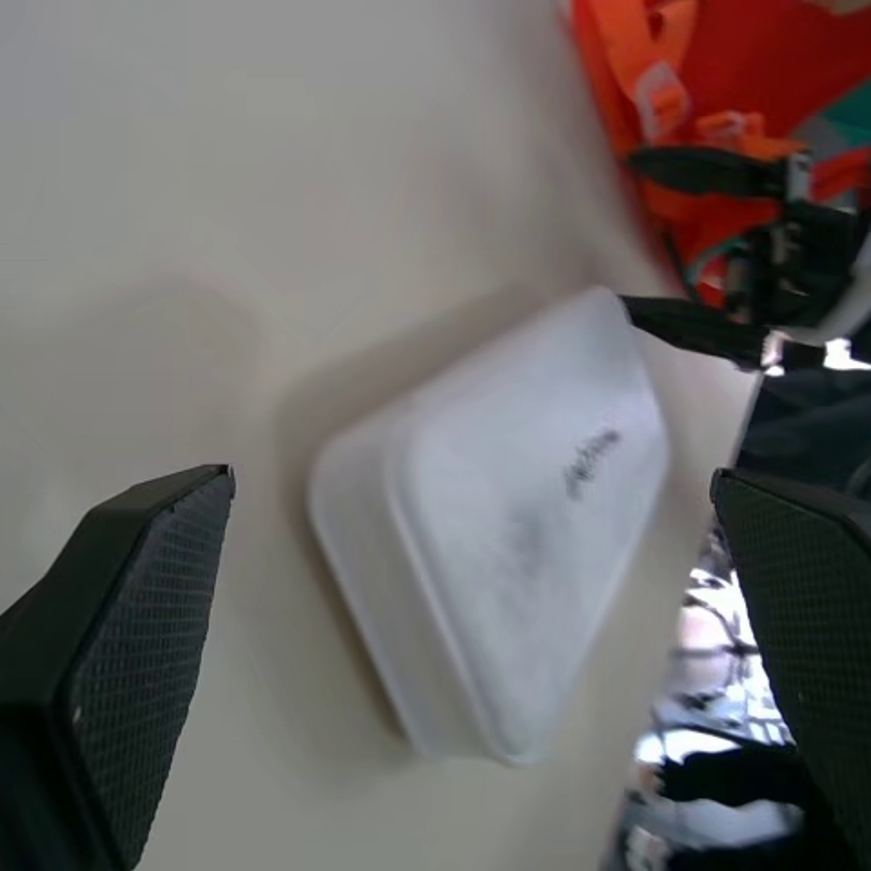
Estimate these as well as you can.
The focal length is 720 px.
how far is the buckle from the camera along each axis (x right, y down, z forward)? give three numbers in mm.

132, -189, 391

